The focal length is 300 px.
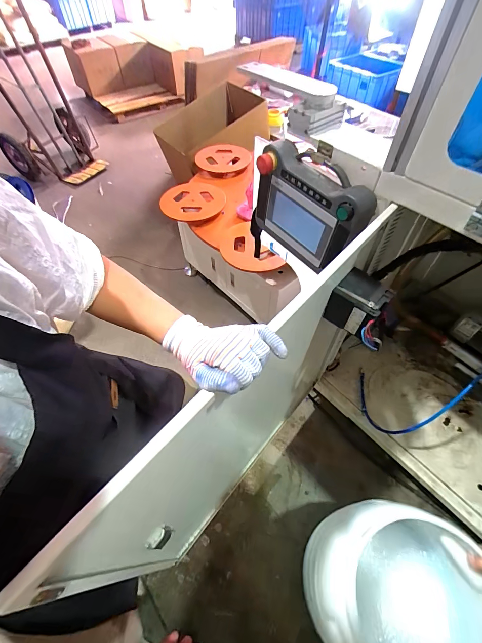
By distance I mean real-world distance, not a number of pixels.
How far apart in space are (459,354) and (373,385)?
35.5 centimetres

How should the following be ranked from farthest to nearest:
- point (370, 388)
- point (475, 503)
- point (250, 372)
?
point (370, 388) → point (475, 503) → point (250, 372)

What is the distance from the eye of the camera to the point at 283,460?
3.736 feet

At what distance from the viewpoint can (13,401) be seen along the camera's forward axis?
0.250 metres

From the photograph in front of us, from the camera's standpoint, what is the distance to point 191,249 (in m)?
1.488

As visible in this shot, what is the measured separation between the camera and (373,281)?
0.613m

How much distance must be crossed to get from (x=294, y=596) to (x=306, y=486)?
1.006ft

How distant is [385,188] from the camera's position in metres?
0.576

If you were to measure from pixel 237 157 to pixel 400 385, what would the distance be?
4.187 ft

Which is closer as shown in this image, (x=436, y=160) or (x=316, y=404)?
(x=436, y=160)

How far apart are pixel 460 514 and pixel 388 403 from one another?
1.232ft

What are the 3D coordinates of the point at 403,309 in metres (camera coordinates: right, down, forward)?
(0.701, -0.054, 1.294)

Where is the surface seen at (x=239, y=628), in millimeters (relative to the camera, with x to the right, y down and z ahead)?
(-5, 902, 880)

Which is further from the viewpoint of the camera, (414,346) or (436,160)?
(414,346)

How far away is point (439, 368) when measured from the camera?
1199 millimetres

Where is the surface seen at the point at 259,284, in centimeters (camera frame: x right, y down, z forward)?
(7.5, -14.9, 121.6)

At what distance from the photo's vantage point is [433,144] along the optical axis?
0.484 m

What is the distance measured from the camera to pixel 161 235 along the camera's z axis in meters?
1.899

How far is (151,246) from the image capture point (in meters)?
1.916

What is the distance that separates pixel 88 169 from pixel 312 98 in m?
2.335

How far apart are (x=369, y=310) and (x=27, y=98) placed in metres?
2.768

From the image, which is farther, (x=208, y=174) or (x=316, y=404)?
(x=208, y=174)

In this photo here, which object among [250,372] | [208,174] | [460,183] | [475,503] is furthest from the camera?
[208,174]
